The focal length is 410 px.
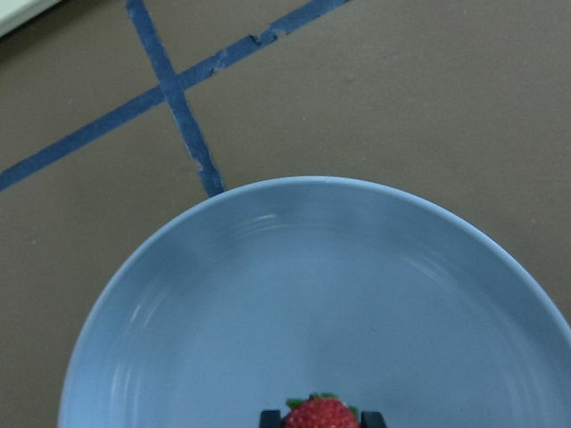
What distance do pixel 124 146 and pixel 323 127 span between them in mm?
101

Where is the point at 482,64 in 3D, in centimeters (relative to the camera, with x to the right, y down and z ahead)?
(8.6, -6.5, 18.0)

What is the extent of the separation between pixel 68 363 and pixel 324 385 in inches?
4.86

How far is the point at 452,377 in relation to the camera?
0.527ft

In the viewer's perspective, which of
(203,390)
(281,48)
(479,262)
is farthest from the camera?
(281,48)

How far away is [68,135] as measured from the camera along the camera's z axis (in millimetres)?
216

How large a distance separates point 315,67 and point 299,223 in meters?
0.076

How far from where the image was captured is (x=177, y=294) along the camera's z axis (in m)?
0.182

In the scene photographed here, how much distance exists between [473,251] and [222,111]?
12.8cm

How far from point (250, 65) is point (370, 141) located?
0.070m

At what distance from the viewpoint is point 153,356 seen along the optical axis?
7.12 inches

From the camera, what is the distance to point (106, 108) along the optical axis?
0.701 feet

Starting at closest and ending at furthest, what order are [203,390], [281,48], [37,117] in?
[203,390]
[281,48]
[37,117]

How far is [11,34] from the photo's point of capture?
23.3 cm

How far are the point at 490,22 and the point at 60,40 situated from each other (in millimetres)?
219

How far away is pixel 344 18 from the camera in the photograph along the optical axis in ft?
0.642

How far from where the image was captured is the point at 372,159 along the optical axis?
18.3cm

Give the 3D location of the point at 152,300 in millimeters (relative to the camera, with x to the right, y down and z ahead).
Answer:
(-58, 38, 179)

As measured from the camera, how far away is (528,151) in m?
0.171

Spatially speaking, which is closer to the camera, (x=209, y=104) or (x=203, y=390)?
(x=203, y=390)

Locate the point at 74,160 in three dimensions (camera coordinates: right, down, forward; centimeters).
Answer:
(-11.0, -2.7, 21.3)

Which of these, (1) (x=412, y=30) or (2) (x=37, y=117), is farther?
(2) (x=37, y=117)
